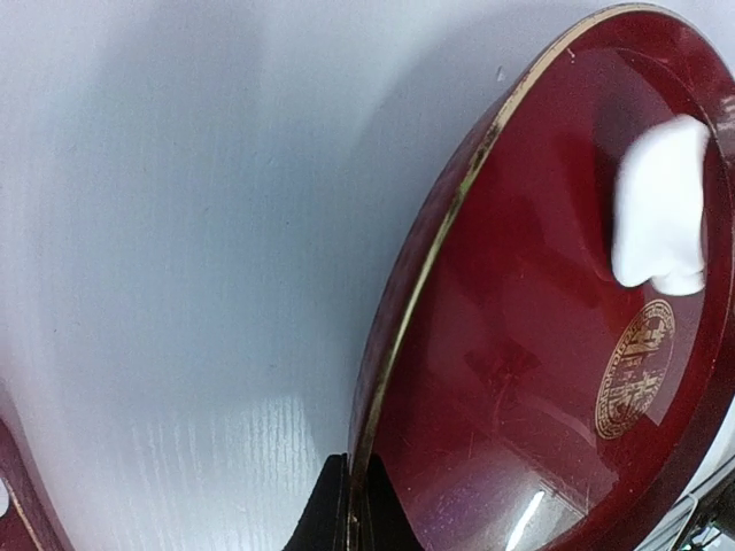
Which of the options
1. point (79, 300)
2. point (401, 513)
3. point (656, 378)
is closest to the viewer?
point (401, 513)

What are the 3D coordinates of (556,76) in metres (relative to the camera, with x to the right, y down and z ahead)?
(0.060, -0.058, 0.098)

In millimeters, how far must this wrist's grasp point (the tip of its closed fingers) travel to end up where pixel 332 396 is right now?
27

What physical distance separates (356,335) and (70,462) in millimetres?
109

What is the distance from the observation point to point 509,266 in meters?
0.108

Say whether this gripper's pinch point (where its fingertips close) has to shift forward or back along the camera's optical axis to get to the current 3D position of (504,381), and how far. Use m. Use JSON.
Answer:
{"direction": "forward", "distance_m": 0.022}

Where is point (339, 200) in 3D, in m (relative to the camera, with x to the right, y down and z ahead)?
(-0.005, -0.019, 0.107)

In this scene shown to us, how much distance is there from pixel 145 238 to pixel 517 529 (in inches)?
7.07

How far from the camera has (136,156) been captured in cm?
9.0

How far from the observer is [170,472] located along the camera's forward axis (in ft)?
0.350

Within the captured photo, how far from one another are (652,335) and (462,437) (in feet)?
0.376

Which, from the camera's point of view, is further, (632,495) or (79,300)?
(632,495)

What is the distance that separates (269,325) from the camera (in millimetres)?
108

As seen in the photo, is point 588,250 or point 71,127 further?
point 588,250

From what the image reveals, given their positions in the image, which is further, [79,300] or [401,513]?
[79,300]

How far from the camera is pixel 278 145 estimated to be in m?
0.100

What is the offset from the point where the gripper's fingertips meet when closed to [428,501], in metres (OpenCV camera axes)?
(0.023, 0.024, 0.017)

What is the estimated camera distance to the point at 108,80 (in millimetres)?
83

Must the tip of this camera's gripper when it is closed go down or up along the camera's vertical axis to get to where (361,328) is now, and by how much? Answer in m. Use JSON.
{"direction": "up", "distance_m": 0.034}

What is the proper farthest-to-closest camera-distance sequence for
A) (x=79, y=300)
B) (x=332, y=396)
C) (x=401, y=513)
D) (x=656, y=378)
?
(x=656, y=378) → (x=332, y=396) → (x=79, y=300) → (x=401, y=513)

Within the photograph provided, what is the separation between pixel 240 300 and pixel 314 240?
0.026 m

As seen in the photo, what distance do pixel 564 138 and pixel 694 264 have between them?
80 mm

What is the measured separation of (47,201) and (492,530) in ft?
0.631

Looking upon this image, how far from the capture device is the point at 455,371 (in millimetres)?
106

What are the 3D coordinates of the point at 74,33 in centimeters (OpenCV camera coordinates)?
(-8.0, -6.6, 7.7)

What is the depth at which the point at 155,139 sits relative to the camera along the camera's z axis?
9.0 cm

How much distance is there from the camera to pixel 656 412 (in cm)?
16.4
